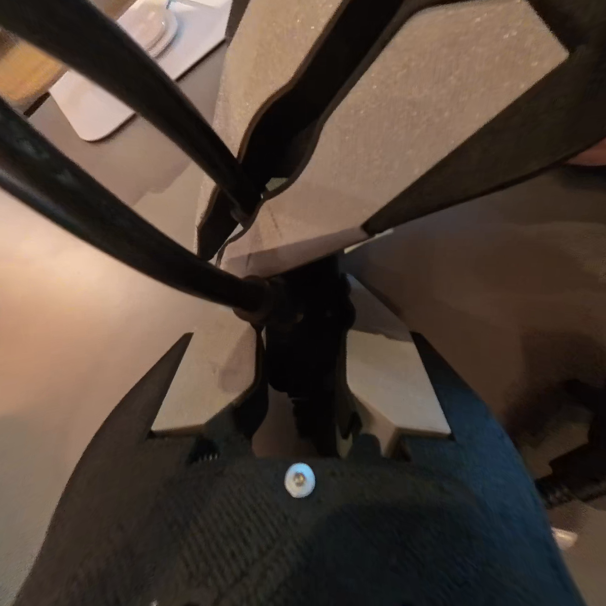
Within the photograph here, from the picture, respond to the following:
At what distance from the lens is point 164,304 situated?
18.1 cm

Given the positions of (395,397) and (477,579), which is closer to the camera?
(477,579)

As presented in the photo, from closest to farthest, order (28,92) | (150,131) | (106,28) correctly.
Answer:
(106,28), (28,92), (150,131)

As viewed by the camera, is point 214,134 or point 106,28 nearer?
point 106,28

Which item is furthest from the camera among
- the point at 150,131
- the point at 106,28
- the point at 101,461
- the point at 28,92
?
the point at 150,131

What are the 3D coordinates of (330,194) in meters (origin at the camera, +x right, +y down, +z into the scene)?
(0.007, -0.026, 0.062)

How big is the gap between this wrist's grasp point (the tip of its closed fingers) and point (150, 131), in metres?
0.220

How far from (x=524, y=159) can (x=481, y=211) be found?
0.128m

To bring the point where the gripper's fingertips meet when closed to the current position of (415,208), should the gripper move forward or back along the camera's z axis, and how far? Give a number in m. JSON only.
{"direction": "back", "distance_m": 0.098}

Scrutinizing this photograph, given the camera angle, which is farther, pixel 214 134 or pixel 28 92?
pixel 28 92

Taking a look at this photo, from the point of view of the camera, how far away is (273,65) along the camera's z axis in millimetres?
62

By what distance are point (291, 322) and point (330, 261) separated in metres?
0.037

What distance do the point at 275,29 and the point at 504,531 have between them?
11.5 cm

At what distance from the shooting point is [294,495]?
4.9 cm

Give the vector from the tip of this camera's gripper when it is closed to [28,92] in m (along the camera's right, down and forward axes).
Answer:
(-0.169, -0.115, 0.004)

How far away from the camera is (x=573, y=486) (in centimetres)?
9.1

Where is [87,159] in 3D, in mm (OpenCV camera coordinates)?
(-209, -139, 246)

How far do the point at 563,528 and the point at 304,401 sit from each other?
11.9 centimetres

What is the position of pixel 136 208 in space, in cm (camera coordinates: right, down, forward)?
(-14.0, -8.0, 21.4)

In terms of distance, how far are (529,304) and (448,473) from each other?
0.397ft

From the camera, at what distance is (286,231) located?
0.228 feet

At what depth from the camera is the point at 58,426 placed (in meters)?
0.171

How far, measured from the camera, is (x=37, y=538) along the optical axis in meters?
0.153

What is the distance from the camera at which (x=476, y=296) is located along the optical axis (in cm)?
13.8

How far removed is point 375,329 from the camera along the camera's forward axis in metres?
0.095

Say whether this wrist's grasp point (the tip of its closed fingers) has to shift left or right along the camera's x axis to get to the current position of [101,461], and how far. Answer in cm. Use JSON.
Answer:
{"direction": "left", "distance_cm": 4.4}

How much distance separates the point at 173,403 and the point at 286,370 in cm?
5.3
